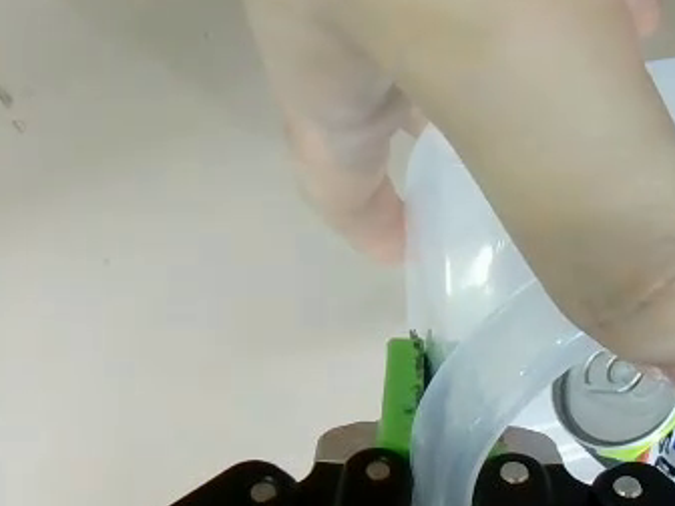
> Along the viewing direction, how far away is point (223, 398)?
393mm
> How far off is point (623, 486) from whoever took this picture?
107mm
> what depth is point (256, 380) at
390mm
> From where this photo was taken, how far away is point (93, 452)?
404mm
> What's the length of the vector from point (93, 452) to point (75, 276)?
132mm
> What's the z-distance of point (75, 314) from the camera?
343mm
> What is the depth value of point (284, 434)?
420mm
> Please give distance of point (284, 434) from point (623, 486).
330mm
